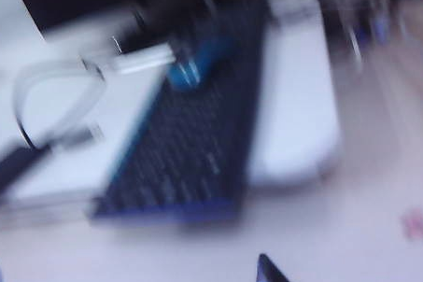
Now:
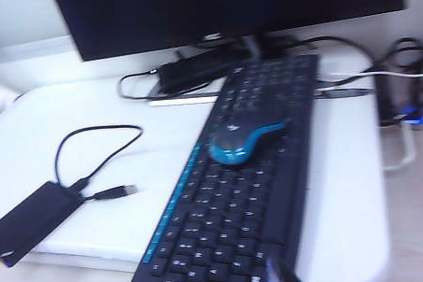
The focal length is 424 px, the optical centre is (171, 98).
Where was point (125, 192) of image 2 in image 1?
[93, 138]
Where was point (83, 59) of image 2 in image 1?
[41, 32]
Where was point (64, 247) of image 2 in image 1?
[36, 195]
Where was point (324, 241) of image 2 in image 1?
[280, 133]
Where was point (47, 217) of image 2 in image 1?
[16, 171]
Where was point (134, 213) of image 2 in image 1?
[103, 153]
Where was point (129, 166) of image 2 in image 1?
[96, 119]
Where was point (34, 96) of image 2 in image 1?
[0, 84]
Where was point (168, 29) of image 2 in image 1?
out of view
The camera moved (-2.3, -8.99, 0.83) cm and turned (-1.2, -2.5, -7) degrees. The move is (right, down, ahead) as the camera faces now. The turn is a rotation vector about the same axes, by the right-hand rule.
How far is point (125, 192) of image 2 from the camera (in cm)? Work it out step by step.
Same point in image 1: (93, 138)
Lens distortion: small
Corrected for the turn = (93, 138) rotated by (1.2, 2.5, 7) degrees = (108, 120)
Disparity in y = 120 − 192 = -72 px
Pixels from centre = 120 − 98 = 22 px
Depth = (focal length × move down − pixels from centre × move ahead) / disparity = (424 × (-8.99) − 22 × 0.83) / (-72) = (-3811.76 − 18.26) / (-72) = -3830.02 / (-72) = 53.2 cm
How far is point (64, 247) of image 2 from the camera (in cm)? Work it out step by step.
Same point in image 1: (36, 195)
Lens distortion: small
Corrected for the turn = (36, 195) rotated by (1.2, 2.5, 7) degrees = (47, 169)
Disparity in y = 169 − 247 = -78 px
Pixels from centre = 169 − 98 = 71 px
Depth = (focal length × move down − pixels from centre × move ahead) / disparity = (424 × (-8.99) − 71 × 0.83) / (-78) = (-3811.76 − 58.93) / (-78) = -3870.69 / (-78) = 49.6 cm
